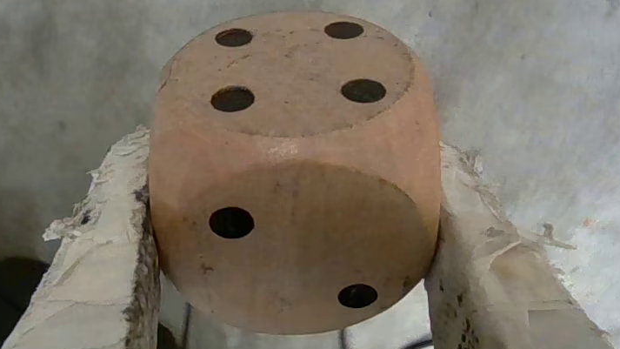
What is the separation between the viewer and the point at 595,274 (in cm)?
57.6

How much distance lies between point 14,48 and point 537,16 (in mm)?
456

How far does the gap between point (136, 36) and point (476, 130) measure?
31.4cm

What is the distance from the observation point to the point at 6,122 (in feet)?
1.615

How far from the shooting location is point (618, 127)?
0.533 meters

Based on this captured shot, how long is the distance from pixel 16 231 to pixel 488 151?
18.02 inches

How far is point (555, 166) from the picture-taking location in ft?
1.766

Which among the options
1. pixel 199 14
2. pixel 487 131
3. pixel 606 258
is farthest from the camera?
pixel 606 258

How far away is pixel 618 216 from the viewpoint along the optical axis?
22.04 inches

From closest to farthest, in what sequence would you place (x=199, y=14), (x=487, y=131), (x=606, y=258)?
(x=199, y=14), (x=487, y=131), (x=606, y=258)

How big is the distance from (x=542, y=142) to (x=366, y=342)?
0.857 feet

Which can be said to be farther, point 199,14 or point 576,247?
point 576,247

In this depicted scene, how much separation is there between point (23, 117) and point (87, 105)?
0.208 feet

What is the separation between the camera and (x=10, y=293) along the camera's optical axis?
0.342m

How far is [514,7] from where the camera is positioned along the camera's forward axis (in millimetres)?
494

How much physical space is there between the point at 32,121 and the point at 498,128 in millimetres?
426

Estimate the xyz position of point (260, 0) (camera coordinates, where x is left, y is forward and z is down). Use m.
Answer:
(0.044, 0.478, -0.148)

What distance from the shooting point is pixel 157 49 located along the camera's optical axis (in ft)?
1.586

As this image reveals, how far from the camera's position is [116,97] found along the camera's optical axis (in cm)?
49.3

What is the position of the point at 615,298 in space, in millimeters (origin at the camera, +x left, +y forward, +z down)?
(-299, 589, 124)

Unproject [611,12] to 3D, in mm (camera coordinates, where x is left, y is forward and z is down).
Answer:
(-249, 502, -135)

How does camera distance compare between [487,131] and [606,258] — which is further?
[606,258]
